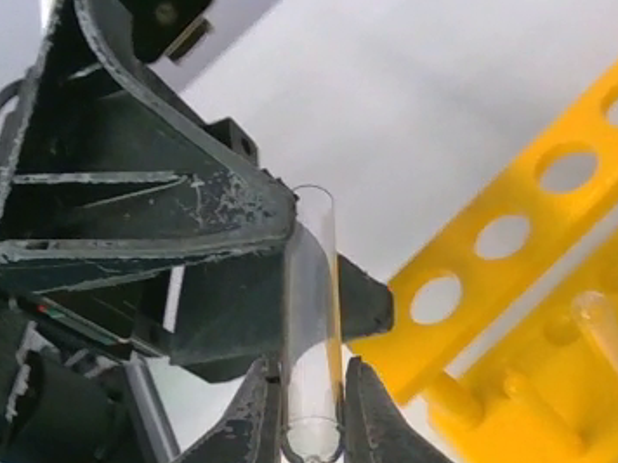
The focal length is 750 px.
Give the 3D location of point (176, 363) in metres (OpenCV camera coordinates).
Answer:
(-0.044, 0.044, 0.245)

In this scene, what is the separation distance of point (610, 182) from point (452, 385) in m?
0.094

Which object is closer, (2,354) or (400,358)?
(400,358)

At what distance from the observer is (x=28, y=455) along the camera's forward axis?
0.389m

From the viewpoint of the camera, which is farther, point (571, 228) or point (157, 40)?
point (157, 40)

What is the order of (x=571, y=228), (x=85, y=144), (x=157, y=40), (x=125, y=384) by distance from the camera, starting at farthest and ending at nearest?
(x=125, y=384), (x=157, y=40), (x=571, y=228), (x=85, y=144)

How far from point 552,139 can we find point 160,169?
5.67 inches

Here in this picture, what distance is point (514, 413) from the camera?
299 mm

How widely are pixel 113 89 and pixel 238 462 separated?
0.507 feet

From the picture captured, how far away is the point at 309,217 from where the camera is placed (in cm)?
17.4

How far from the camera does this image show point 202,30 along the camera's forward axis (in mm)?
302

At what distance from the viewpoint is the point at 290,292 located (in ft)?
0.528

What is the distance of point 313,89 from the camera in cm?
51.9

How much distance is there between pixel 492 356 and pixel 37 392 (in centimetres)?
23.4

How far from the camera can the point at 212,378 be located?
0.828ft

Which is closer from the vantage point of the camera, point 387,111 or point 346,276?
point 346,276

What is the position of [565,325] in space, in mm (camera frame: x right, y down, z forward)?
(107, 39, 307)

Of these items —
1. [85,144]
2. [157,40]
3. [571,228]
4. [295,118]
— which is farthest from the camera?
[295,118]

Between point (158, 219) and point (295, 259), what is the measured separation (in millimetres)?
43

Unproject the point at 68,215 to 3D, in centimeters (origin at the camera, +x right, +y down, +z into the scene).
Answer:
(-6.5, -0.4, 20.5)

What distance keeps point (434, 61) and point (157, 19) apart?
0.731 ft

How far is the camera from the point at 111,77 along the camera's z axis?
0.218m

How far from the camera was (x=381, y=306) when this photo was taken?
215mm
